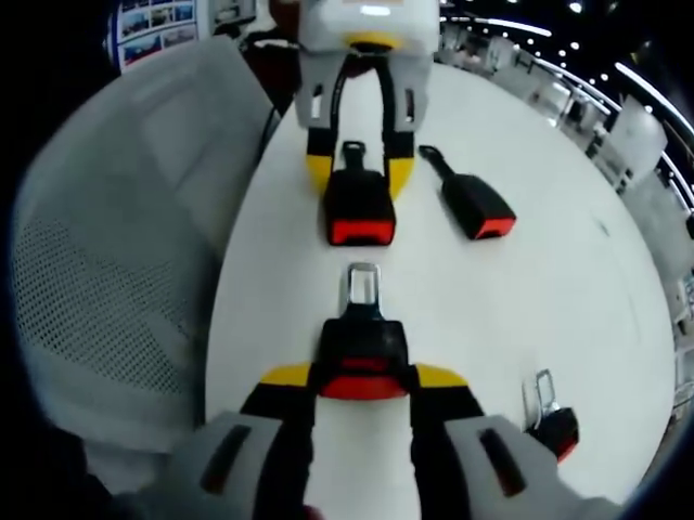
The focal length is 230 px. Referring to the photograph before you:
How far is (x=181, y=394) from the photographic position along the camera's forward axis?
0.106 m

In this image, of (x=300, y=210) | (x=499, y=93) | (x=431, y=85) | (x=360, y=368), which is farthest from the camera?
(x=499, y=93)

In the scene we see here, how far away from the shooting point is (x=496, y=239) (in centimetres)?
19.3

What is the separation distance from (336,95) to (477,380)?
8.92 inches

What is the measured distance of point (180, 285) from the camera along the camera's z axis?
142 mm

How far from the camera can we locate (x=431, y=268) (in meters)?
0.172

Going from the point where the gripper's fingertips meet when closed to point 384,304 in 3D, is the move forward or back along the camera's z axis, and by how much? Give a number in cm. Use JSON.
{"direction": "forward", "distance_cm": 3.0}

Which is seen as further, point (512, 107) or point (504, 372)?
point (512, 107)

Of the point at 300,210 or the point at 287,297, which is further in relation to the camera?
the point at 300,210

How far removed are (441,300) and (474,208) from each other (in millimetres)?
86

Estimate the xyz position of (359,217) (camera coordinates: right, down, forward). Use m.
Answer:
(0.003, -0.033, 0.155)

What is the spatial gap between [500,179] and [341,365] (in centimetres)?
30.3

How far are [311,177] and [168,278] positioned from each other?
16.6 cm

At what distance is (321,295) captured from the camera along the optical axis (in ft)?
0.513

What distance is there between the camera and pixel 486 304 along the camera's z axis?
15.8cm

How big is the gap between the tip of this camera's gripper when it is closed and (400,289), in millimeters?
63

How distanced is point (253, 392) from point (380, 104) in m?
0.457

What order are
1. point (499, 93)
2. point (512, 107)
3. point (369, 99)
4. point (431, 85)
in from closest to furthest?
point (369, 99), point (431, 85), point (512, 107), point (499, 93)

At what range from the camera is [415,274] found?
16.8 centimetres

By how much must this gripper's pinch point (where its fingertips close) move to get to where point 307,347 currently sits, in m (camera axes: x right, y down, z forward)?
(-0.034, -0.009, 0.012)

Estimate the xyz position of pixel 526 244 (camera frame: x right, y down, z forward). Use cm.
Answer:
(18.3, -2.2, 19.5)

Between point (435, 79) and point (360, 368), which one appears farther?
point (435, 79)

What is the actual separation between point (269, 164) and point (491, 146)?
0.354m

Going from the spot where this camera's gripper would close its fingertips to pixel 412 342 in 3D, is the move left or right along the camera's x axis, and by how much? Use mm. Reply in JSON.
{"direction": "right", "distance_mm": 34}

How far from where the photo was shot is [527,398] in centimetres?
11.7

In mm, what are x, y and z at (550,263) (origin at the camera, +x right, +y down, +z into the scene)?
(215, -1, 184)

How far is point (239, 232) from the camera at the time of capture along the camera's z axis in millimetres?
180
